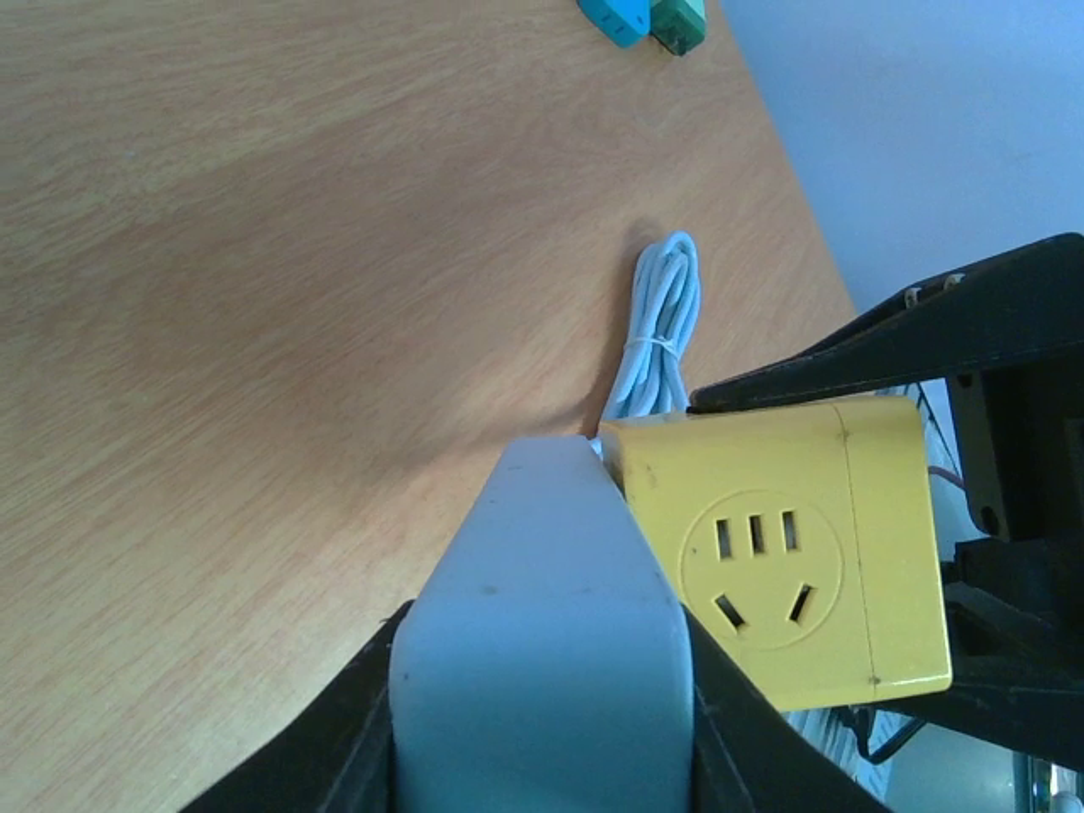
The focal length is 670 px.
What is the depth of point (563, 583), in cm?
7.4
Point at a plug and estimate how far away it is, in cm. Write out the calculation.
Location: (785, 517)
Opposite edges: (759, 413), (794, 709)
Span in the image = √((794 - 759)² + (709 - 413)²) = 298 px
Physical span ≈ 5.7 cm
Depth = focal length × physical span / span in the image = 670 × 5.7 / 298 = 12.8 cm
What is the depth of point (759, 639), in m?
0.126
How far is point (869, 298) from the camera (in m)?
0.687
